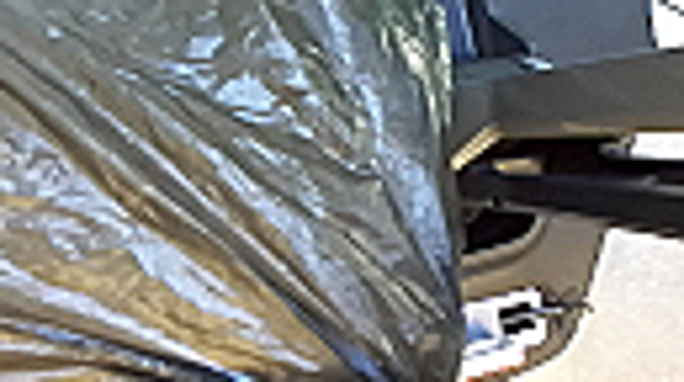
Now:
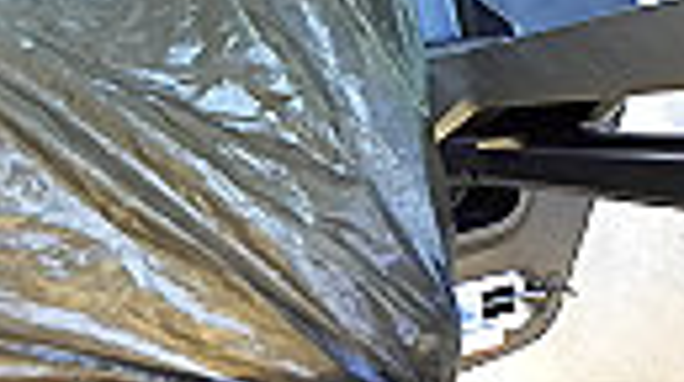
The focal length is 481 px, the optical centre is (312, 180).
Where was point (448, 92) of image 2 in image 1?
[471, 124]
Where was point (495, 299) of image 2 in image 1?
[517, 315]
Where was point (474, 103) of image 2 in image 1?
[497, 130]
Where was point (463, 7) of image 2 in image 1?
[480, 29]
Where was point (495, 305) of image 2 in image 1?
[517, 321]
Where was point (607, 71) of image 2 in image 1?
[629, 112]
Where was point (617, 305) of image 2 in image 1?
[631, 315]
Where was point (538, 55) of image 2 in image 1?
[561, 94]
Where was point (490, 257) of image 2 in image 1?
[506, 273]
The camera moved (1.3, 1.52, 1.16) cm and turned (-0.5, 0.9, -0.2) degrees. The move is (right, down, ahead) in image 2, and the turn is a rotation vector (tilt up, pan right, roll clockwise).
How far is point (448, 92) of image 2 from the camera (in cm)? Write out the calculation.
Match in image 1: (471, 124)
Lens distortion: small
Corrected for the turn = (471, 124) rotated by (0.5, -0.9, 0.2) degrees = (463, 121)
Disparity in y = 121 - 92 = 29 px
Pixels from centre = 121 - 180 = -59 px
Depth = (focal length · move down - pixels from centre · move ahead) / disparity = (481 · 1.52 - (-59) · 1.16) / 29 = (731.12 - (-68.44)) / 29 = 799.56 / 29 = 27.6 cm
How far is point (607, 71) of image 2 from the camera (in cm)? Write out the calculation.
Match in image 1: (629, 112)
Lens distortion: small
Corrected for the turn = (629, 112) rotated by (0.5, -0.9, 0.2) degrees = (619, 110)
Disparity in y = 110 - 71 = 39 px
Pixels from centre = 110 - 180 = -70 px
Depth = (focal length · move down - pixels from centre · move ahead) / disparity = (481 · 1.52 - (-70) · 1.16) / 39 = (731.12 - (-81.2)) / 39 = 812.32 / 39 = 20.8 cm
